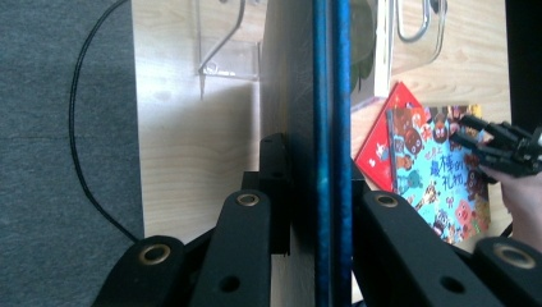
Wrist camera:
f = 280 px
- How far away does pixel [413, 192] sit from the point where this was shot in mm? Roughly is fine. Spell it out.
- four hundred sixty-five millimetres
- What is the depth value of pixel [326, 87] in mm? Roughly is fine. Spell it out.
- sixty-six millimetres
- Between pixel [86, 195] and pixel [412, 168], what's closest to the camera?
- pixel [412, 168]
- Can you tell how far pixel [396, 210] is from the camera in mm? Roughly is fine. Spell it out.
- seventy millimetres
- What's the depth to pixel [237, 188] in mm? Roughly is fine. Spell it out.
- three hundred forty-nine millimetres
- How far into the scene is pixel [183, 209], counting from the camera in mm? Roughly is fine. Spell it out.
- three hundred twenty millimetres
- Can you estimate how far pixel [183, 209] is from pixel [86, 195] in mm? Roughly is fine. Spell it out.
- six hundred eighty-four millimetres
